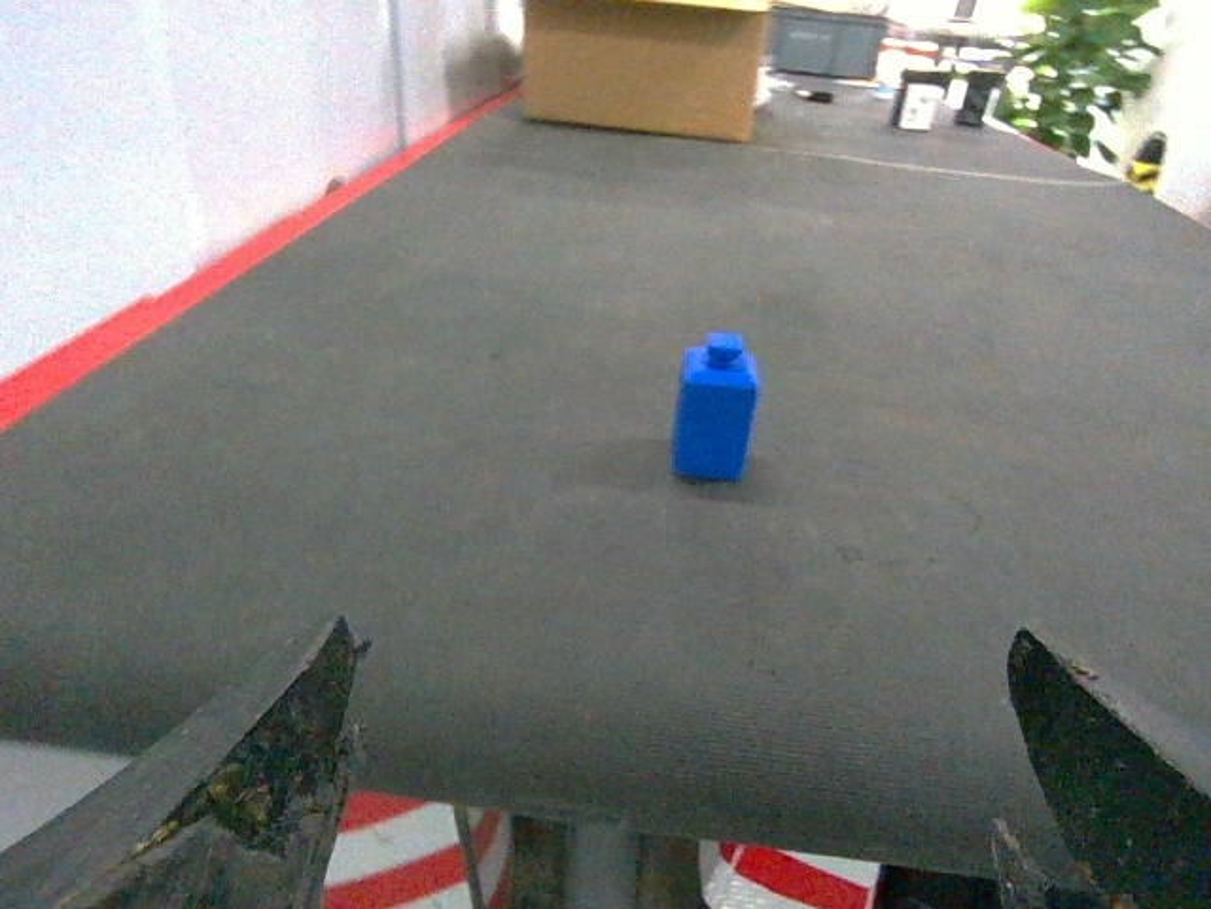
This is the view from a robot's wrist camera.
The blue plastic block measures 1.9 inches across.
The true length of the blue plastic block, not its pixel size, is 3.7 inches.
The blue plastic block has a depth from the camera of 18.1 inches.
